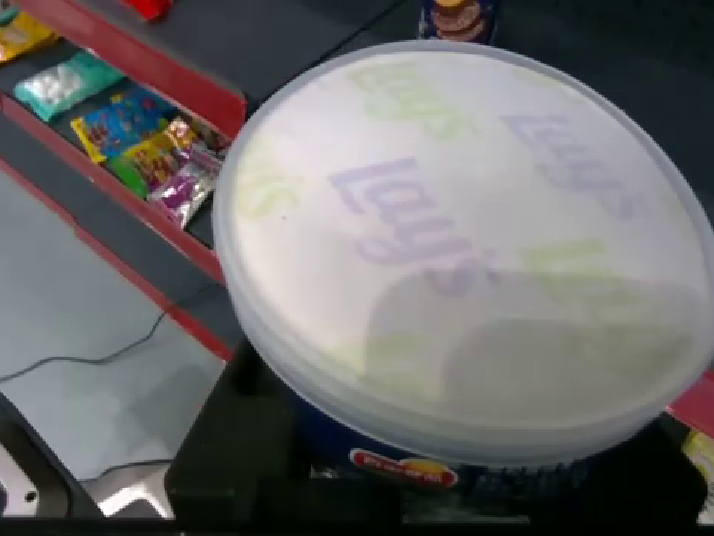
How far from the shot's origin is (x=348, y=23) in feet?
1.61

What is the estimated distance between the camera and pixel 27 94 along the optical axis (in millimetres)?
982

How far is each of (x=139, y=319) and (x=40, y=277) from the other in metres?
0.34

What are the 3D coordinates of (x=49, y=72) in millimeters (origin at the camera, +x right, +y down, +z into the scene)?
(-620, -395, 1008)

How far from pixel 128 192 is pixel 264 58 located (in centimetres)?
56.0

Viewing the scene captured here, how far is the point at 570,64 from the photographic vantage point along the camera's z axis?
1.508 ft

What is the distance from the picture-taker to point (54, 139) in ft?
3.17

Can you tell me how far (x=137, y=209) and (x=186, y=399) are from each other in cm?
53.3

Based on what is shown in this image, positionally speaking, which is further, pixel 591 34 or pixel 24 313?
pixel 24 313

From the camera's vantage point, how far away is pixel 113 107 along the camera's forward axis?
967mm

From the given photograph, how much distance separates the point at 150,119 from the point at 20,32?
407 millimetres

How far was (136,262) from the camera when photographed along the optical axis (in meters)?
1.29

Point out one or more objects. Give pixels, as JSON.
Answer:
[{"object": "white lid", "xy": [472, 240]}]

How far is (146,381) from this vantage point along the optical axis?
49.65 inches

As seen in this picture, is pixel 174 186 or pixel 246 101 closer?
pixel 246 101

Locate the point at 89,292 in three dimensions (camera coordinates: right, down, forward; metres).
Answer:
(-0.748, 0.070, 1.395)

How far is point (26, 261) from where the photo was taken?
1.45 metres

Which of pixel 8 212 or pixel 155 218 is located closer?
pixel 155 218
